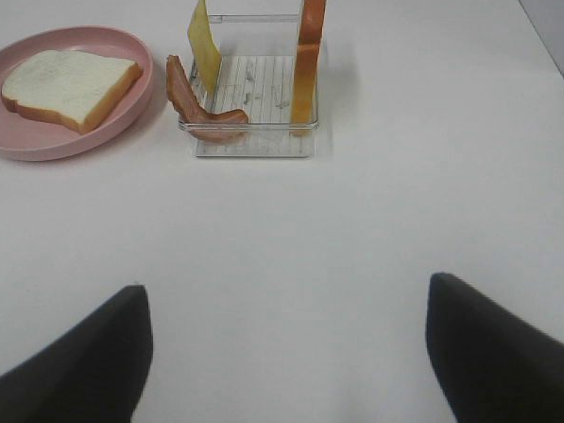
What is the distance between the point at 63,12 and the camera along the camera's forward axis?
0.643m

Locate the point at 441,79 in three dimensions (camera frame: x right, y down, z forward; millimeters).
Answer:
(183, -151, 539)

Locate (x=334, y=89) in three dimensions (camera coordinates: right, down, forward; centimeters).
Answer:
(6.1, -14.0, 53.6)

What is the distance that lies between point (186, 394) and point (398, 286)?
0.181 m

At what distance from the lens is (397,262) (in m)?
0.399

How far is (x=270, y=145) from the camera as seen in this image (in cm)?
46.9

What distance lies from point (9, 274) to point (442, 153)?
410 millimetres

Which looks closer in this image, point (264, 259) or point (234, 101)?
point (264, 259)

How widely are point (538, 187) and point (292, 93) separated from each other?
0.808ft

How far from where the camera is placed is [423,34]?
592mm

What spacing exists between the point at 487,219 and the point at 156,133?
338 mm

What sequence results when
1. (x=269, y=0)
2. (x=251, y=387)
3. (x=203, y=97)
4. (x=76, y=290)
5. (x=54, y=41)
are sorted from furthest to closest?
(x=269, y=0)
(x=54, y=41)
(x=203, y=97)
(x=76, y=290)
(x=251, y=387)

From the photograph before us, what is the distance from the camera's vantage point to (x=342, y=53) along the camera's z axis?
575 mm

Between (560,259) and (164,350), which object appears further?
(560,259)

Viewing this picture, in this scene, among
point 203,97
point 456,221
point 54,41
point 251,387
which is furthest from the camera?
point 54,41

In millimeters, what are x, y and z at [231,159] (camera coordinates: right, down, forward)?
(-51, -53, 476)

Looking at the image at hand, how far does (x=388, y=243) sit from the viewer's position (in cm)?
41.0

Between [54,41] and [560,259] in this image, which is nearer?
[560,259]

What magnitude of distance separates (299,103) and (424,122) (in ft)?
0.472

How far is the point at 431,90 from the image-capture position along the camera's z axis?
52.8 cm

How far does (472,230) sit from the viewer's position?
1.366ft

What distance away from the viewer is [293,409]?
0.334 m

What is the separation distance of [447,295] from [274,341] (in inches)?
10.66
